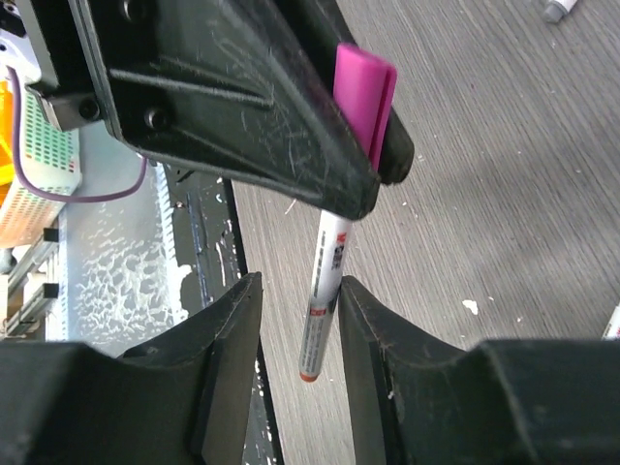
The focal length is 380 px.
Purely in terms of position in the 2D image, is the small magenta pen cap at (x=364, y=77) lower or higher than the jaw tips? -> higher
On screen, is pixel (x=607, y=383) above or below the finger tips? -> below
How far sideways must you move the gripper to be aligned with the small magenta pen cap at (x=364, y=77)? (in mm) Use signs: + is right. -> 16
